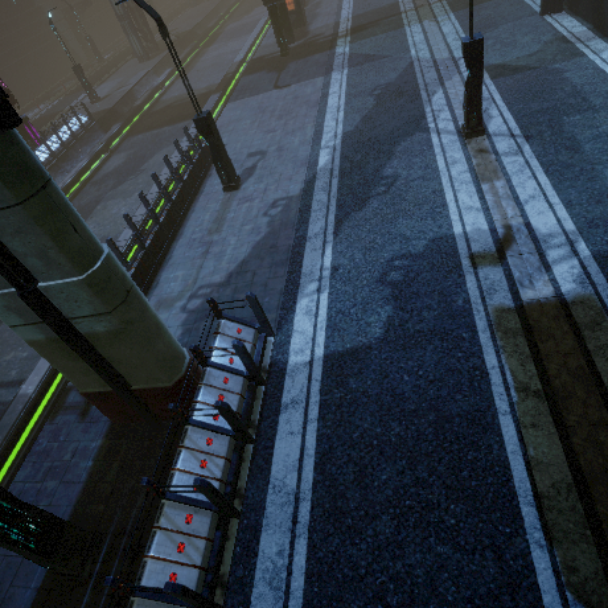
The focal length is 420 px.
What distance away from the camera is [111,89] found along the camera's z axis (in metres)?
32.1

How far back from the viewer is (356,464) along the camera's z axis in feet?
21.3

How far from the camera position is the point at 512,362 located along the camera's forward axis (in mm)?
7016

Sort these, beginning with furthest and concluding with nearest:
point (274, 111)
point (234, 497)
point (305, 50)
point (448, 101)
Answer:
point (305, 50) → point (274, 111) → point (448, 101) → point (234, 497)

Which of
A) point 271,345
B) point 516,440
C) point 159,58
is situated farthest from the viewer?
point 159,58

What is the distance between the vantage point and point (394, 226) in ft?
34.1

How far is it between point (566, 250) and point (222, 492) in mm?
7712

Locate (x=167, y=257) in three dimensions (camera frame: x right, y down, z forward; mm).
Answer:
(-4054, -1376, 12369)

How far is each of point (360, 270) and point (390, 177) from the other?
12.6 feet

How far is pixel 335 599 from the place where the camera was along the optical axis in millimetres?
5325

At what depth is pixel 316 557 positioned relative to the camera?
18.8 feet

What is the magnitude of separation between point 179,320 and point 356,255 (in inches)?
178

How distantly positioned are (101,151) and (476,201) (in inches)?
856

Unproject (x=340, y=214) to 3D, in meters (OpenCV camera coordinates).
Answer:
(0.96, -2.38, 11.42)

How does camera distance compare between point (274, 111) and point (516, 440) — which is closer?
point (516, 440)

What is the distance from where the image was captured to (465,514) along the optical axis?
5.63 m

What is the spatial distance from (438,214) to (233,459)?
724 centimetres

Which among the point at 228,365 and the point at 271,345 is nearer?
the point at 228,365

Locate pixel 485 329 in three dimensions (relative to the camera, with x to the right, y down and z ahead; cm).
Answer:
(320, 46, 760)

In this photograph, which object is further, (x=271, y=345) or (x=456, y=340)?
(x=271, y=345)

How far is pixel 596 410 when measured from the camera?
20.1 ft

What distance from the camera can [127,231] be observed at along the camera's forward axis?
1508cm

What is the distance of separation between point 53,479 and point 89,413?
141cm
